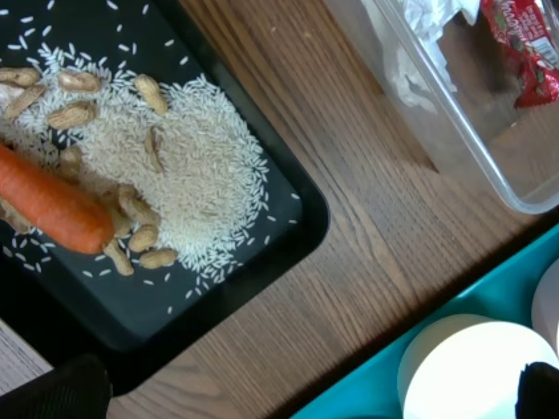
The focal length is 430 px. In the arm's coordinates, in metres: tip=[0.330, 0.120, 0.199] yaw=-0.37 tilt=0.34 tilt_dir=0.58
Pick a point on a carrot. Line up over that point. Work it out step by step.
Carrot: at (49, 200)
Going straight down, the gripper lands at: (253, 222)
Gap right in the picture ~ -0.114 m
Gap up in the picture ~ 0.020 m
Picture right, in the arm's axes = (cos(yaw), sin(yaw)) = (cos(-0.37), sin(-0.37)) = (0.932, -0.362)
Picture up, in the arm's axes = (-sin(yaw), cos(yaw)) = (0.362, 0.932)
Move = gap right * picture right + gap up * picture up = -0.114 * (0.932, -0.362) + 0.020 * (0.362, 0.932) = (-0.099, 0.060) m
New position = tip + move = (0.330, 0.120) + (-0.099, 0.060) = (0.231, 0.180) m
Distance to move = sqrt((-0.099)**2 + 0.060**2) = 0.116 m
Lined up before moving (within 0.02 m)? 0.116 >= 0.02, so no
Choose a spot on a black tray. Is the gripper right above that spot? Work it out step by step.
Black tray: at (79, 316)
Going straight down, the gripper lands at: (253, 222)
Gap right in the picture ~ -0.116 m
Gap up in the picture ~ -0.061 m
Picture right, in the arm's axes = (cos(yaw), sin(yaw)) = (cos(-0.37), sin(-0.37)) = (0.932, -0.362)
Picture up, in the arm's axes = (-sin(yaw), cos(yaw)) = (0.362, 0.932)
Move = gap right * picture right + gap up * picture up = -0.116 * (0.932, -0.362) + (-0.061) * (0.362, 0.932) = (-0.130, -0.015) m
New position = tip + move = (0.330, 0.120) + (-0.130, -0.015) = (0.200, 0.105) m
Distance to move = sqrt((-0.130)**2 + (-0.015)**2) = 0.131 m
Lined up (within 0.02 m)? 0.131 >= 0.02, so no
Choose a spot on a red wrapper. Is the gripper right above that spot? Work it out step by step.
Red wrapper: at (513, 11)
Going straight down, the gripper lands at: (253, 222)
Gap right in the picture ~ 0.150 m
Gap up in the picture ~ 0.131 m
Picture right, in the arm's axes = (cos(yaw), sin(yaw)) = (cos(-0.37), sin(-0.37)) = (0.932, -0.362)
Picture up, in the arm's axes = (-sin(yaw), cos(yaw)) = (0.362, 0.932)
Move = gap right * picture right + gap up * picture up = 0.150 * (0.932, -0.362) + 0.131 * (0.362, 0.932) = (0.187, 0.068) m
New position = tip + move = (0.330, 0.120) + (0.187, 0.068) = (0.517, 0.188) m
Distance to move = sqrt(0.187**2 + 0.068**2) = 0.199 m
Lined up (within 0.02 m)? 0.199 >= 0.02, so no
